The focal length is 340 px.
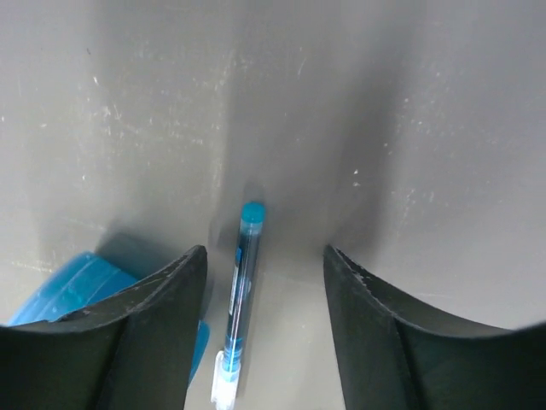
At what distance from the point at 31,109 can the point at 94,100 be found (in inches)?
1.21

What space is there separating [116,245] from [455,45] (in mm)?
168

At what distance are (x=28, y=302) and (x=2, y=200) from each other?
7.2 cm

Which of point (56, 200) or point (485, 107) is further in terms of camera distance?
point (56, 200)

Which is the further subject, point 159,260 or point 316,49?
point 159,260

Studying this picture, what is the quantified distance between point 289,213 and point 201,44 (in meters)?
0.074

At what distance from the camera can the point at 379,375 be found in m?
0.075

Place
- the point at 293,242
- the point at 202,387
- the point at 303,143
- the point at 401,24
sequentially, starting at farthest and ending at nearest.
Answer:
the point at 202,387
the point at 293,242
the point at 303,143
the point at 401,24

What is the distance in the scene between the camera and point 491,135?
0.119 m

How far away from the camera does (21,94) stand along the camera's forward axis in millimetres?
139

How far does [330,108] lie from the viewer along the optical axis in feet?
0.405

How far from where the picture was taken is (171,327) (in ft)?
0.310

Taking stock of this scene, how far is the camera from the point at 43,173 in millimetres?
155

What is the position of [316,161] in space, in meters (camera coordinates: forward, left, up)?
(0.133, -0.018, 0.019)

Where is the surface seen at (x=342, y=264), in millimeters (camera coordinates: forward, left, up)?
(117, -24, -20)

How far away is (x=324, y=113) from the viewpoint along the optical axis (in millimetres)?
125

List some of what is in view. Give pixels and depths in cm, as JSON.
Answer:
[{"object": "dark teal pen", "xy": [241, 290], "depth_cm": 16.1}, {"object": "blue-white roll", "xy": [68, 286], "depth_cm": 13.2}]

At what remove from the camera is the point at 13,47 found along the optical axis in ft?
0.429
